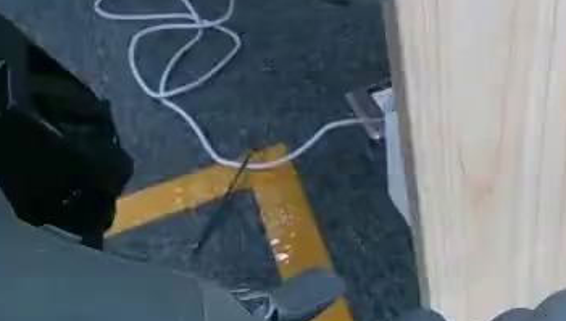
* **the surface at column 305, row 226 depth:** 871 millimeters
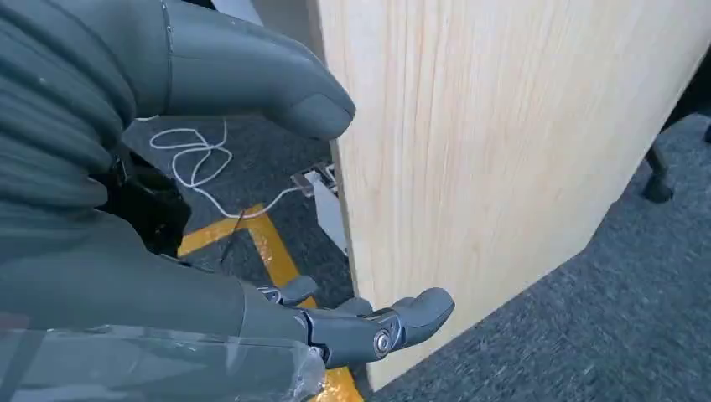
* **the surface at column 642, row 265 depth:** 774 millimeters
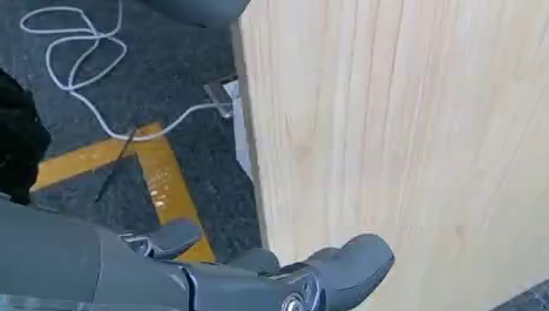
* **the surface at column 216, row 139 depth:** 918 millimeters
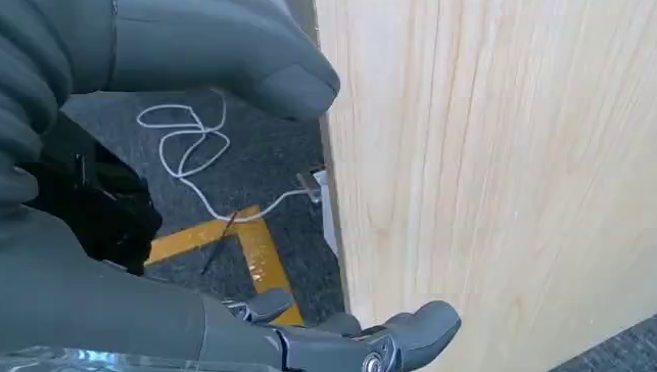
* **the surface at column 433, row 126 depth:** 249 millimeters
